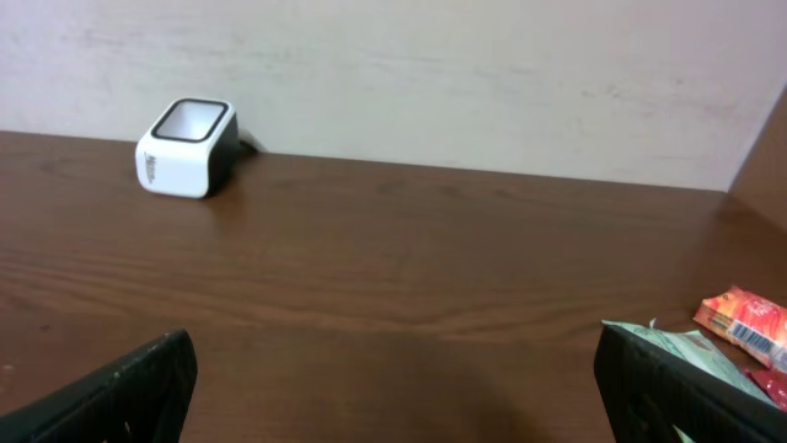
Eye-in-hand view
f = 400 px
How much more must the gripper move forward for its fingers to be level with the packet at pixel (747, 319)? Tell me briefly.
201 mm more.
does the gripper need to shift left to line up with the packet at pixel (747, 319)
Write 1 for yes and 0 for no.
0
